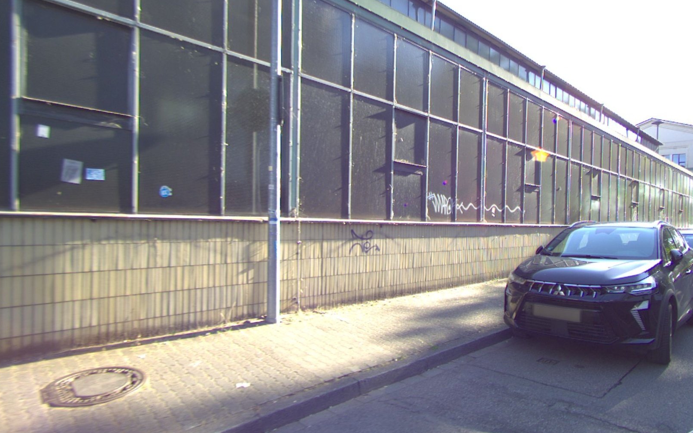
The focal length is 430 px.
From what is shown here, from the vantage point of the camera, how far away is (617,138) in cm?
1547

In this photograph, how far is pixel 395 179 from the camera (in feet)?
23.6

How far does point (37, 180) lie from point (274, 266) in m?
2.49

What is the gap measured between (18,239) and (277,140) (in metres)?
2.94

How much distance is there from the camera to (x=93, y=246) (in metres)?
4.20

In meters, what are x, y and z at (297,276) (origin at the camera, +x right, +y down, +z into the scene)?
(-0.66, 0.79, 5.81)

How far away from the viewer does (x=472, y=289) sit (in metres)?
8.16

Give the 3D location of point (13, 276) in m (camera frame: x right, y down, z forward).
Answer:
(-2.89, 0.51, 3.79)

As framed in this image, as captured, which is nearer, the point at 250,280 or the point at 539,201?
the point at 250,280

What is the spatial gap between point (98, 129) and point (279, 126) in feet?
7.01

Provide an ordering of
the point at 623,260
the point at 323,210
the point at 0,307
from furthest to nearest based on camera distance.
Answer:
the point at 323,210 → the point at 623,260 → the point at 0,307

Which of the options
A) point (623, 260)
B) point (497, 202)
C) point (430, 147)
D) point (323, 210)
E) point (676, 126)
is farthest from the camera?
point (676, 126)

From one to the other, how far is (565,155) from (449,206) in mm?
6013

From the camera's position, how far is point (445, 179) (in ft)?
27.2

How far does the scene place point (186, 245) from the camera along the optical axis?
481 centimetres

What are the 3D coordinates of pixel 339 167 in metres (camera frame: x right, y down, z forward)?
(-0.09, -0.70, 6.39)

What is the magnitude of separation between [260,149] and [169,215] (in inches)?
56.2

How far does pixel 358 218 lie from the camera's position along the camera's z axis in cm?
670

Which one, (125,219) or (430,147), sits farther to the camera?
(430,147)

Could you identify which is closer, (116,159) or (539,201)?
(116,159)

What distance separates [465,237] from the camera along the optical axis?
8.57 metres

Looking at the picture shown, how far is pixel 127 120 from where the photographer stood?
14.6 ft

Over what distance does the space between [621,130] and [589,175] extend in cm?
375
